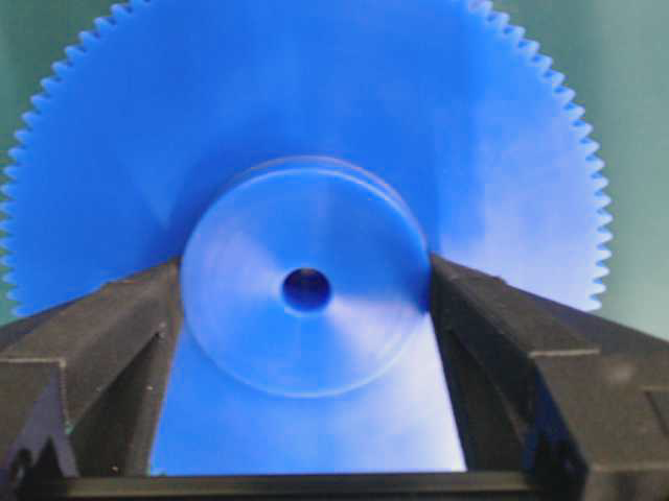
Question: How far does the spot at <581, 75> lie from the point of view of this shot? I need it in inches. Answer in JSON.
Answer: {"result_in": 9.0}

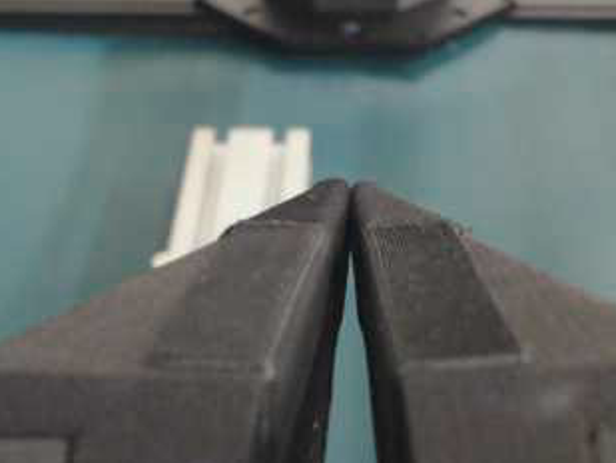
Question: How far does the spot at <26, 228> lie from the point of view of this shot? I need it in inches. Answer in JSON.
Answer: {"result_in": 24.0}

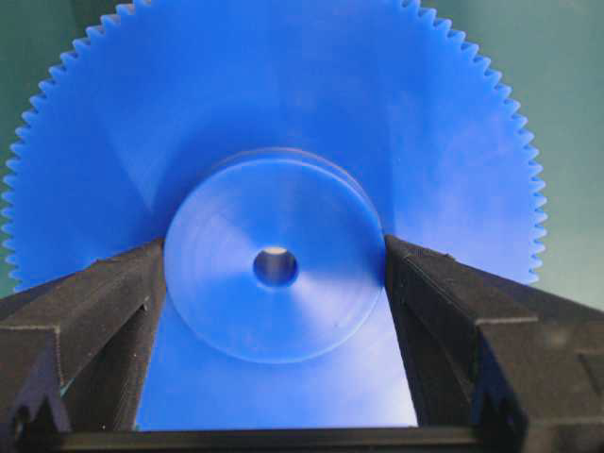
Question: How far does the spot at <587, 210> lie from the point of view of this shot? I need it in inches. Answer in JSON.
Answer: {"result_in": 10.4}

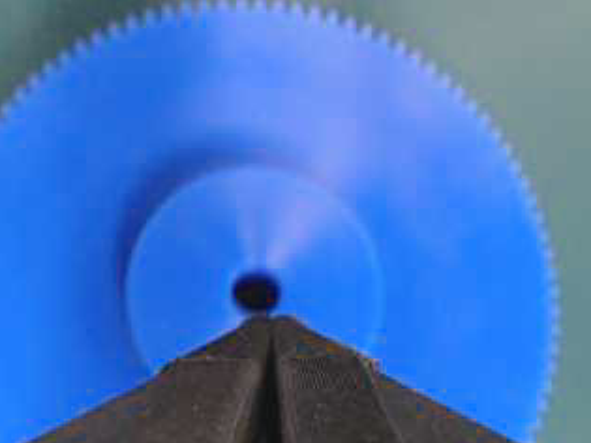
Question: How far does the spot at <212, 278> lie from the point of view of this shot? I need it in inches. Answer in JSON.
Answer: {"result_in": 11.8}

